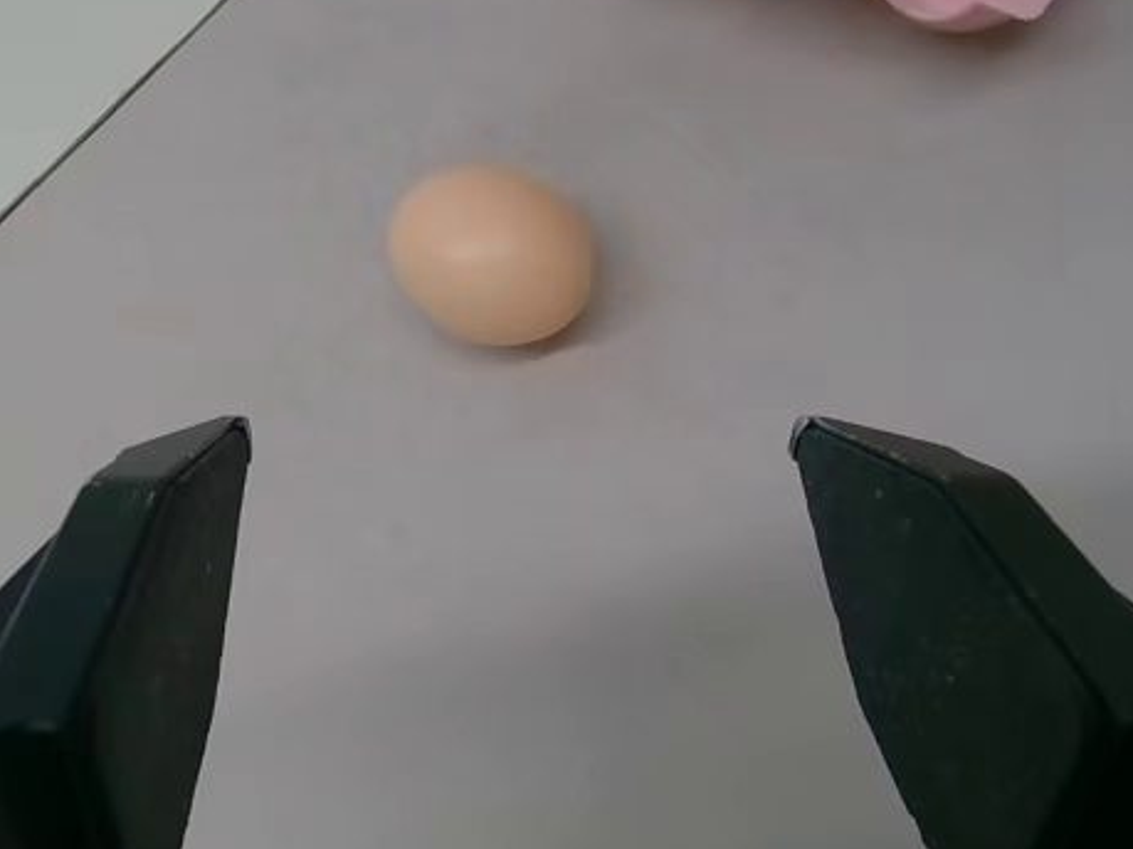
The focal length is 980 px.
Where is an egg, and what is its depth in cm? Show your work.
Position in the image: (489, 250)
Endpoints: (391, 256), (593, 256)
Apparent size = 593 - 391 = 202 px
Actual size ~ 4.4 cm
Distance from the camera = focal length * actual size / apparent size = 980 * 4.4 / 202 = 21.3 cm
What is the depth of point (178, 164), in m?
0.288
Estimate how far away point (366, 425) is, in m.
0.231
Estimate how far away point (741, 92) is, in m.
0.228
